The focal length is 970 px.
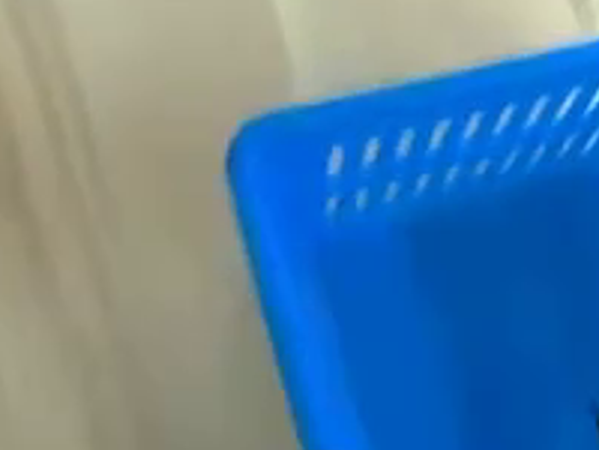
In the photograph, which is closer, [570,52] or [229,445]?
[570,52]

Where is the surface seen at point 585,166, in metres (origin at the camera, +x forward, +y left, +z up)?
(0.234, -0.070, 0.014)

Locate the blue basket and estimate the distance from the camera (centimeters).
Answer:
[390,241], 23.0 centimeters

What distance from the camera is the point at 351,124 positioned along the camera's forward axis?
18.1cm

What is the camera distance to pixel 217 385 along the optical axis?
0.225 metres

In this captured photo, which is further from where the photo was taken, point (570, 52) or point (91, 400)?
point (91, 400)

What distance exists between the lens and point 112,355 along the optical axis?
225mm

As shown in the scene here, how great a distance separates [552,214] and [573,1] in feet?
0.186

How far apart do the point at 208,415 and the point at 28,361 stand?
0.040 m

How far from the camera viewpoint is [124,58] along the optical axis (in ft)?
0.779

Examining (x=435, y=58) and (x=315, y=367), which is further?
(x=435, y=58)

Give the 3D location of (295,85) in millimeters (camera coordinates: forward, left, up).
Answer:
(239, 0, 32)

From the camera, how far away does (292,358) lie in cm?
17.0

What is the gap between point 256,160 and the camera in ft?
0.574

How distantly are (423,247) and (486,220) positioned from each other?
0.017m

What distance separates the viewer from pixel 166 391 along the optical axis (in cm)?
22.4

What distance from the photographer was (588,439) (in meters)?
0.224

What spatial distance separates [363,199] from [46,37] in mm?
80
